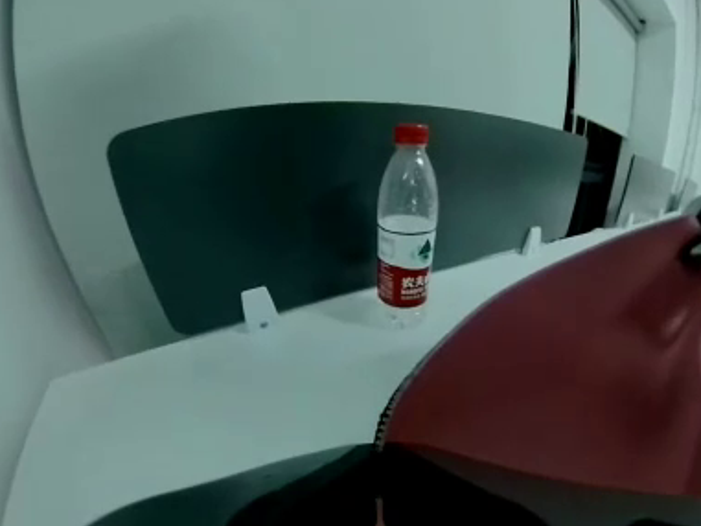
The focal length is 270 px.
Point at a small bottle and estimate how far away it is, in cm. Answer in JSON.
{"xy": [409, 197], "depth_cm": 25.9}
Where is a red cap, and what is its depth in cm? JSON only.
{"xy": [409, 135], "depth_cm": 23.4}
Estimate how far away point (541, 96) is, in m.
0.601
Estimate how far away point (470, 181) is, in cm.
39.3
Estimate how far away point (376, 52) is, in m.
0.388
